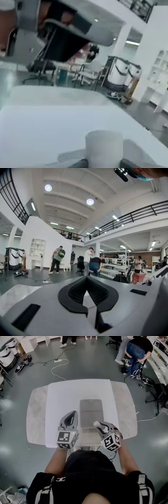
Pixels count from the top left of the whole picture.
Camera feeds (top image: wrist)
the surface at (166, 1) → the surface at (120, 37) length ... 4.22 m
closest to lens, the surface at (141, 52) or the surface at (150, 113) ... the surface at (150, 113)
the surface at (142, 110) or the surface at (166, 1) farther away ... the surface at (166, 1)
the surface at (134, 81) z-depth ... 3.55 m
